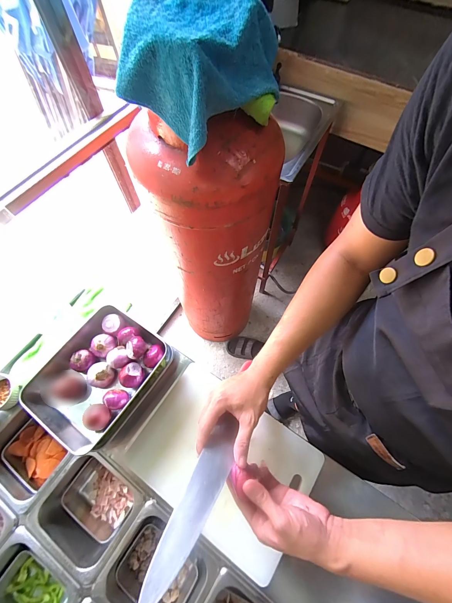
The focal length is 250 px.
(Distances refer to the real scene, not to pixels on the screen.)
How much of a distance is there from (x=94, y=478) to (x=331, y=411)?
0.56 meters

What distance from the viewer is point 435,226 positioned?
0.772ft

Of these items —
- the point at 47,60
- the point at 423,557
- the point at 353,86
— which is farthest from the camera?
the point at 47,60

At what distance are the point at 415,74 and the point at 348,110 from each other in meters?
0.52

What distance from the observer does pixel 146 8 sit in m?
0.39

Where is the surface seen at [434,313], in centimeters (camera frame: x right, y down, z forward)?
(17.4, 1.0, 21.3)

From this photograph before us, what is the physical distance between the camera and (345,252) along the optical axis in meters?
0.39

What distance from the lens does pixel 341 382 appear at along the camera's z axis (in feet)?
1.63

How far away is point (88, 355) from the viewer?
54.2cm

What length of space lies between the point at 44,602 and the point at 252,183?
3.032 ft

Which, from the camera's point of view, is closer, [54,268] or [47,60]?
[54,268]

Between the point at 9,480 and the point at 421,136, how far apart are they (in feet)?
2.83

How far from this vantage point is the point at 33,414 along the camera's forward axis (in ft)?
1.59

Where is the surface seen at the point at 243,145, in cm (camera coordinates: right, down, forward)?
(3.5, -30.6, 50.0)

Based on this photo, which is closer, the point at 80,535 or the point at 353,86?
the point at 80,535

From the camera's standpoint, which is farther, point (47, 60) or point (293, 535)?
point (47, 60)

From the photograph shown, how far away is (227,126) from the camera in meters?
0.48

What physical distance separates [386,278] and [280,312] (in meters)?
1.26

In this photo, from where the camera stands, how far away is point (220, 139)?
1.611ft

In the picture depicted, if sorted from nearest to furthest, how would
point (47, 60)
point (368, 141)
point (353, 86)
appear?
point (353, 86) → point (368, 141) → point (47, 60)

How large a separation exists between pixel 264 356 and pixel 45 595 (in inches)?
25.67

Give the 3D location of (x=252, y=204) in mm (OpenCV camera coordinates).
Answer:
(57, -211, 555)

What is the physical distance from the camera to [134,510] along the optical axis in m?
0.49
